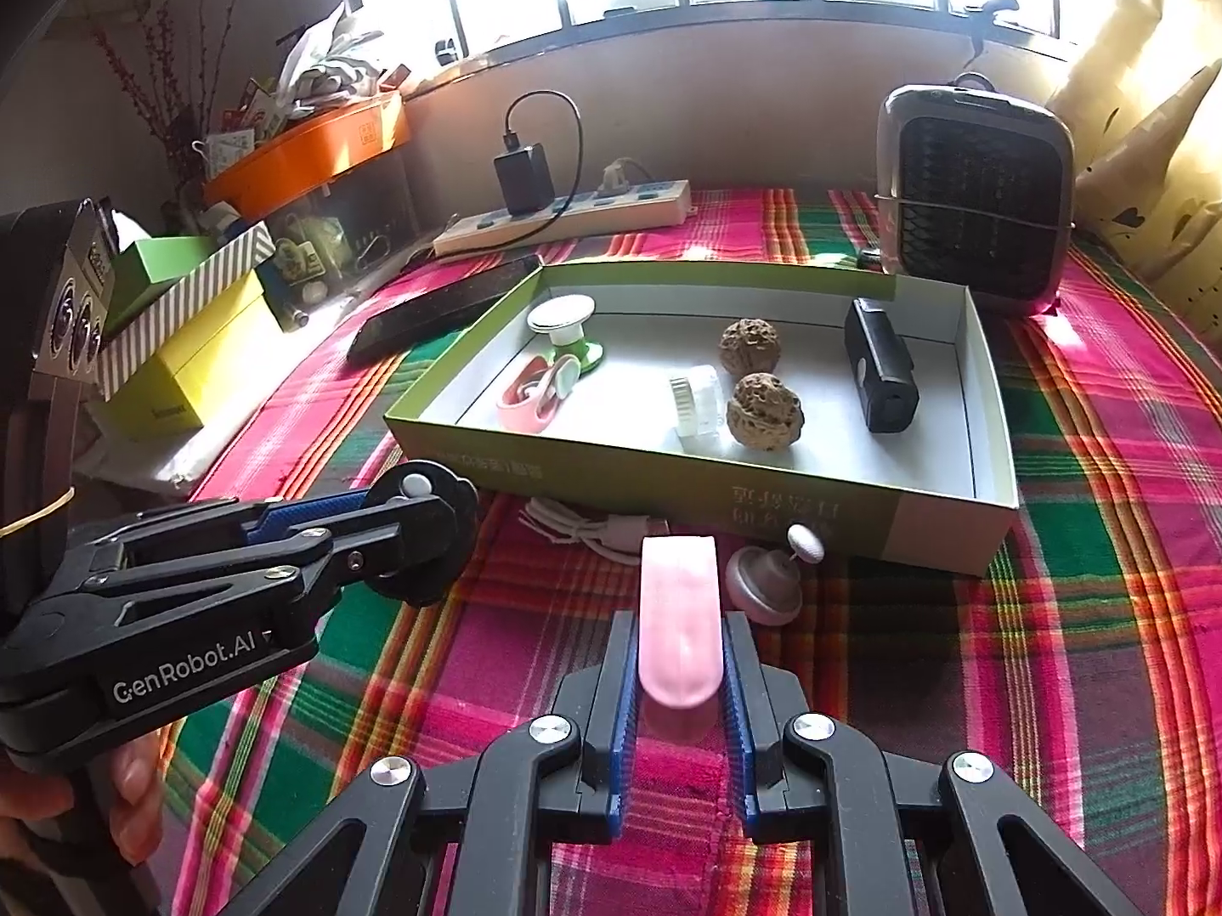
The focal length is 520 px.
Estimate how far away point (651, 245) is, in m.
0.38
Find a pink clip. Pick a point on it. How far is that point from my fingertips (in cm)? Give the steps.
Where the fingertips would meet: at (677, 640), depth ≈ 12.9 cm
Pink clip: at (681, 629), depth ≈ 10.8 cm
Forward = object depth - fingertip depth = 10.8 - 12.9 = -2.1 cm
Right of the fingertips ≈ 0.0 cm
Down from the fingertips ≈ -0.8 cm
Total distance = √(forward² + right² + down²) = √((-2.1)² + 0.0² + (-0.8)²) = 2.2 cm
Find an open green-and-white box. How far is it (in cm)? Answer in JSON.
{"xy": [985, 404], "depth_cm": 17.4}
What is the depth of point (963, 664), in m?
0.14
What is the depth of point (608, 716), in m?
0.08
